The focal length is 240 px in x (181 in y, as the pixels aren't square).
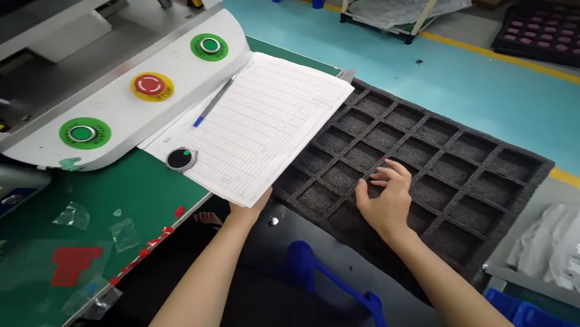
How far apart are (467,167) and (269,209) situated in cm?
72.7

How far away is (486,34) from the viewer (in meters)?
1.08

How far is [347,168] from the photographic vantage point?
47.8 cm

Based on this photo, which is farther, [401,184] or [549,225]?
[549,225]

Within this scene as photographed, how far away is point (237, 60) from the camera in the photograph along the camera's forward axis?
0.38m

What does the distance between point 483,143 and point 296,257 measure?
0.61 metres

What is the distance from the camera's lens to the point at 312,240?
3.273 ft

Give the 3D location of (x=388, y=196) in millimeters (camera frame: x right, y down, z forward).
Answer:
(137, 58, 356)

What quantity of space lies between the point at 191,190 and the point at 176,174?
41 millimetres

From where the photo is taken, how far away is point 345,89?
368 mm

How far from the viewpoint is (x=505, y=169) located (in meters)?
0.45

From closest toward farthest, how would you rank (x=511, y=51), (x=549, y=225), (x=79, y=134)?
1. (x=79, y=134)
2. (x=549, y=225)
3. (x=511, y=51)

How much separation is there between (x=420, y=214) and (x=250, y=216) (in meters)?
0.29

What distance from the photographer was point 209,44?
0.33 m

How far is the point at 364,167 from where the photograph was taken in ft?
1.51

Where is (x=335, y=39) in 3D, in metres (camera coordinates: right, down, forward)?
(0.240, -0.859, 1.137)

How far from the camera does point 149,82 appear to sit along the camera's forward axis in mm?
308

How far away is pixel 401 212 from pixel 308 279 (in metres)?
0.47

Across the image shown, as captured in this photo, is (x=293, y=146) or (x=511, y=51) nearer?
(x=293, y=146)

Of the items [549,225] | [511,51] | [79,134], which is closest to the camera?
[79,134]

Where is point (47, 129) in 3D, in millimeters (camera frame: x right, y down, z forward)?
(-328, -60, 302)

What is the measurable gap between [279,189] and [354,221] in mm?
146
